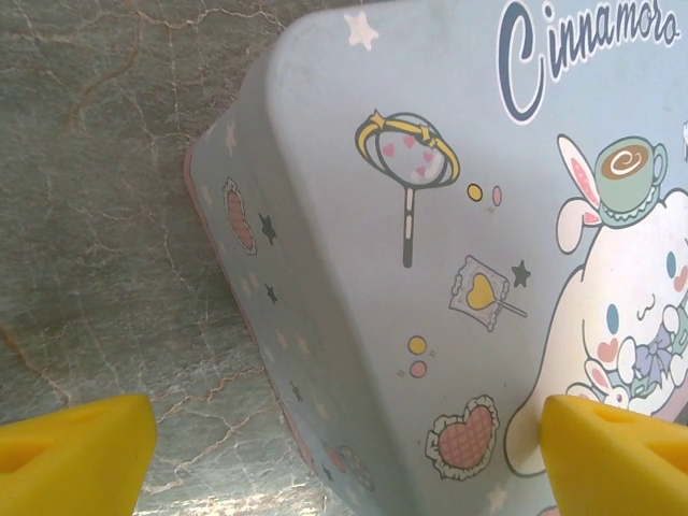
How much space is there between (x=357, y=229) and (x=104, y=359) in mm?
88

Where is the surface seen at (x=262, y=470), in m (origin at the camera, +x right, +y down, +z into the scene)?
(-0.025, 0.070, 0.138)

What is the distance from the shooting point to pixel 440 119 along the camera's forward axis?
7.4cm

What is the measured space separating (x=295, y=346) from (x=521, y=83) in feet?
0.240

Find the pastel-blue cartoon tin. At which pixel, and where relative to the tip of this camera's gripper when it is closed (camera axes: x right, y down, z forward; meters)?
(430, 270), offset (0.015, -0.033, -0.019)

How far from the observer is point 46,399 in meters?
0.108

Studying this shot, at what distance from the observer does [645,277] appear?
0.373 ft

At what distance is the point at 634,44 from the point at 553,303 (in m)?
0.069

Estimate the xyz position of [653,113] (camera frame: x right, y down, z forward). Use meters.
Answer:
(0.083, -0.039, 0.111)

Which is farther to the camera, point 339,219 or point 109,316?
point 109,316

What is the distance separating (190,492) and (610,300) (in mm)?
130

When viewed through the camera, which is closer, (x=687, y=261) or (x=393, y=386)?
(x=393, y=386)

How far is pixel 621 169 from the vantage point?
105 mm

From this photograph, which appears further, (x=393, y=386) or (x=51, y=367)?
(x=51, y=367)

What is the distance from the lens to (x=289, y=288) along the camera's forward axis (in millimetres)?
82

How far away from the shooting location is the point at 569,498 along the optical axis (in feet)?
0.273

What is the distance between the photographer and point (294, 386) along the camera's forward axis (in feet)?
0.371

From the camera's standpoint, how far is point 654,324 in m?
0.117
